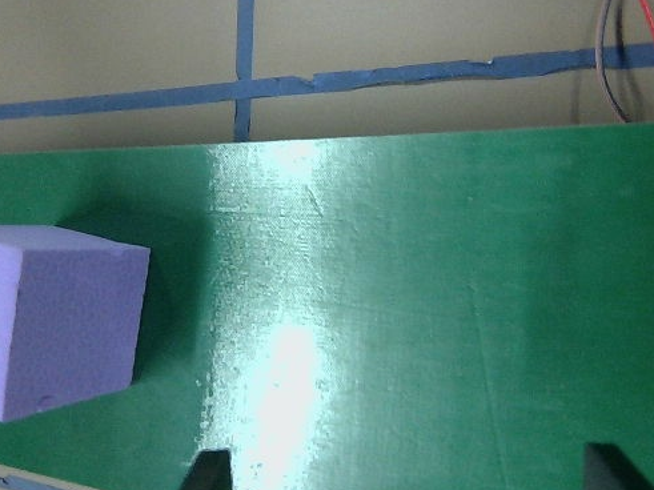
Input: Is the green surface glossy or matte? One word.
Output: Glossy
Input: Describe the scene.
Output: A purple block sits at the left on a shiny green surface that reflects bright light. Beyond the surface is a beige area with crossing strips of blue tape, and some wires are at the top right. Dark gripper tips show at the bottom edge.
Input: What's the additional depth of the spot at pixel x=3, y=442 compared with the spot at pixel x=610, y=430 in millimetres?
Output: 120 millimeters
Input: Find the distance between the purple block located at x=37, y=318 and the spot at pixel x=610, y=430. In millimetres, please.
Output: 198 millimeters
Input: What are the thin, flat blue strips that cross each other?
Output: Strips of blue tape
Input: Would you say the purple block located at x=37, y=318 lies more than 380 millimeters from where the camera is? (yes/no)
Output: No
